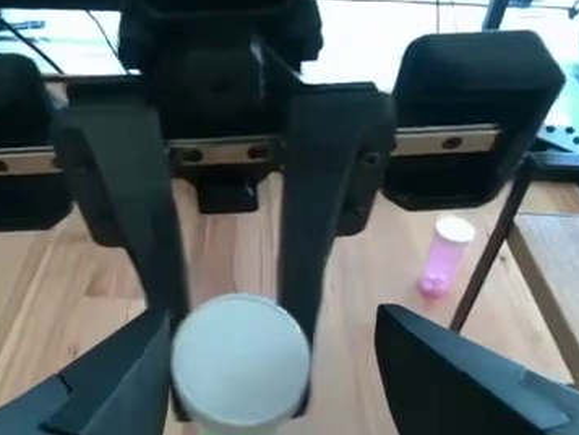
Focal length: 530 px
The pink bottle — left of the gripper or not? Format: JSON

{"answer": false}

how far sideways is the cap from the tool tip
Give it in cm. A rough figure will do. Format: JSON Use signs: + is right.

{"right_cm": -1}

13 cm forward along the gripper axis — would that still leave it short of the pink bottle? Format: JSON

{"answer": true}

